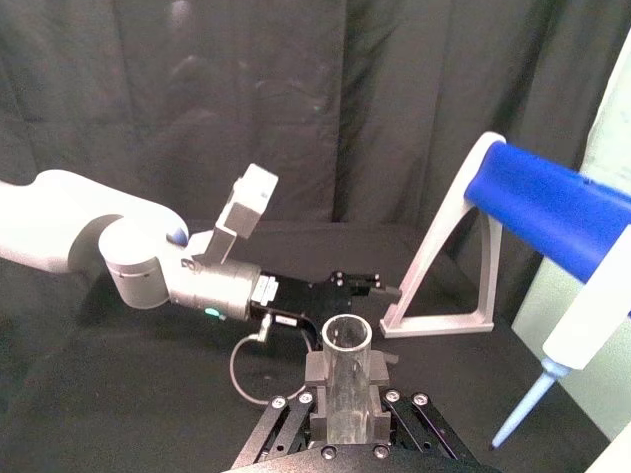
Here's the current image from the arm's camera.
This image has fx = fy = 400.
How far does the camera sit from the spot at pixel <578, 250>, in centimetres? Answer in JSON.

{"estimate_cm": 30.4}

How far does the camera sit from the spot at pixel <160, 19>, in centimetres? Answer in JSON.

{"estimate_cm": 64.5}

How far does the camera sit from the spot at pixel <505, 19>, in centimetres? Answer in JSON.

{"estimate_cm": 67.9}

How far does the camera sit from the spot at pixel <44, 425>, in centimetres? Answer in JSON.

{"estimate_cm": 37.3}

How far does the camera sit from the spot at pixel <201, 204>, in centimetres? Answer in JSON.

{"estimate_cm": 80.8}

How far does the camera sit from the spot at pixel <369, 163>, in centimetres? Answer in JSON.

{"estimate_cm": 79.7}

